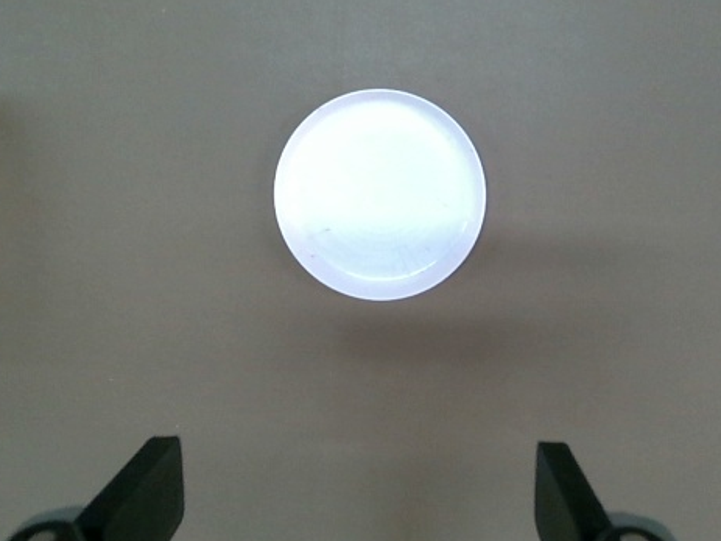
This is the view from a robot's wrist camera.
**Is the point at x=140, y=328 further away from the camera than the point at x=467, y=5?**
Yes

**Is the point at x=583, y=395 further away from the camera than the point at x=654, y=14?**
Yes

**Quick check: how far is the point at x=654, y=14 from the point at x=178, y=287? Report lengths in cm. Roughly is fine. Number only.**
49

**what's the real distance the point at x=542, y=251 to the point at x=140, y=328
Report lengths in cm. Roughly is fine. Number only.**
39

